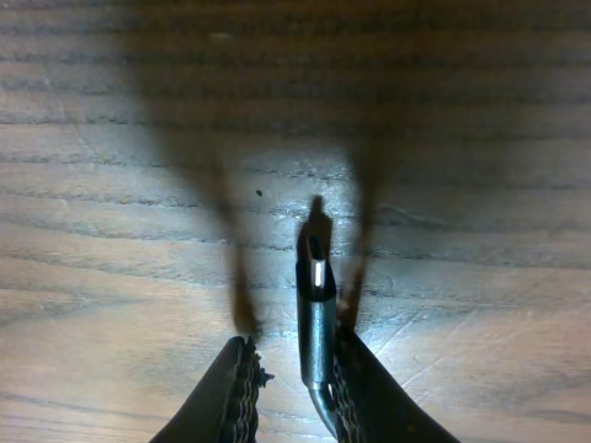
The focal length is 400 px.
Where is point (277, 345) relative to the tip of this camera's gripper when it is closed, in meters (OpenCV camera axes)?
(-0.001, -0.004, 0.004)

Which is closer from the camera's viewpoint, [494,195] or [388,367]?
[494,195]

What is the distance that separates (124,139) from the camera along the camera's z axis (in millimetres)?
60

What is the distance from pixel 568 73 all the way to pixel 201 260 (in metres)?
0.07

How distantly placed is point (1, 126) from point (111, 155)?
0.02m

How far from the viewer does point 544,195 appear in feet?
0.20

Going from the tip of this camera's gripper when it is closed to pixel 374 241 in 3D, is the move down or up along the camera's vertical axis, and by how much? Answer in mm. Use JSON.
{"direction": "up", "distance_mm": 31}

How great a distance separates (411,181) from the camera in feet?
0.20

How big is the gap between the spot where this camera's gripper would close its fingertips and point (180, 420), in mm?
35

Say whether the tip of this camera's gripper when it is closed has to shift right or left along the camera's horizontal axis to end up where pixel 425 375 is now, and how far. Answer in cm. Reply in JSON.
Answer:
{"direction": "right", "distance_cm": 3.8}

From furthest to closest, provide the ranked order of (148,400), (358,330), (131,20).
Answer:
(148,400), (358,330), (131,20)

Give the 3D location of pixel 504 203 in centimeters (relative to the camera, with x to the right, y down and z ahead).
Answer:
(3.3, -0.3, 6.4)

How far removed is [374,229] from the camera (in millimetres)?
70

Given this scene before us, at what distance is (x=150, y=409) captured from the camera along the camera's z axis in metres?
0.13

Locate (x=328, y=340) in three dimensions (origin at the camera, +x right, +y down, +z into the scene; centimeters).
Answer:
(0.6, 2.4, 8.0)

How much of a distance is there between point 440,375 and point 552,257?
0.05 meters

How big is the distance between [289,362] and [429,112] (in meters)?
0.07

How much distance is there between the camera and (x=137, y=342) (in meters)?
0.10

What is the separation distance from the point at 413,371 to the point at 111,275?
77 mm

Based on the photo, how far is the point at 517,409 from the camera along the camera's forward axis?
0.380ft

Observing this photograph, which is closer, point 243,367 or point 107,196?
point 107,196

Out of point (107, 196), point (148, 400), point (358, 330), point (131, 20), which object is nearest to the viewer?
point (131, 20)

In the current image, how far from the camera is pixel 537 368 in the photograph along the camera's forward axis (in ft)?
0.33

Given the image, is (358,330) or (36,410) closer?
(358,330)

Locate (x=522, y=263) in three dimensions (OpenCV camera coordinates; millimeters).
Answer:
(41, 8, 74)

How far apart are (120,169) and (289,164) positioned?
0.03 m

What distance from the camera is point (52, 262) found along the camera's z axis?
0.08 m
